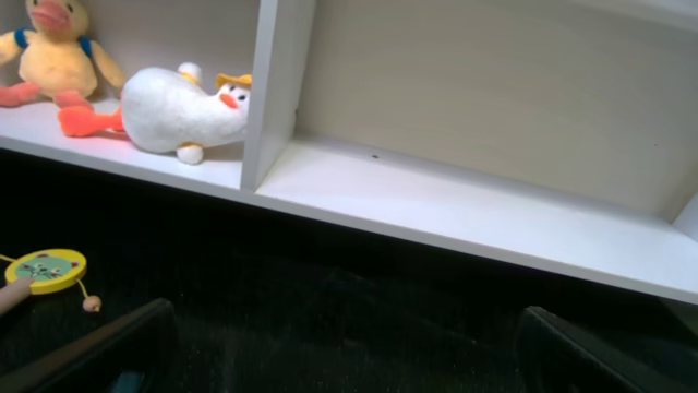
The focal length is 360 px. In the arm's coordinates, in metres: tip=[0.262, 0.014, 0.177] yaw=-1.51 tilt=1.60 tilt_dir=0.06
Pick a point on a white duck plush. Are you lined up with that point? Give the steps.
White duck plush: at (176, 119)
Where the gripper would land if lowered vertically: below the image
Gap right in the image ≈ -0.149 m
Gap up in the image ≈ 0.231 m
Image right, in the arm's axes = (cos(yaw), sin(yaw)) = (cos(-1.51), sin(-1.51)) = (0.061, -0.998)
Image up, in the arm's axes = (-sin(yaw), cos(yaw)) = (0.998, 0.061)
Move = gap right * image right + gap up * image up = -0.149 * (0.061, -0.998) + 0.231 * (0.998, 0.061) = (0.221, 0.163) m
Goal = tip + move = (0.262, 0.014) + (0.221, 0.163) = (0.483, 0.177) m
Distance to move = sqrt(0.221^2 + 0.163^2) = 0.275 m
Lined up (within 0.02 m)? 0.275 >= 0.02, so no
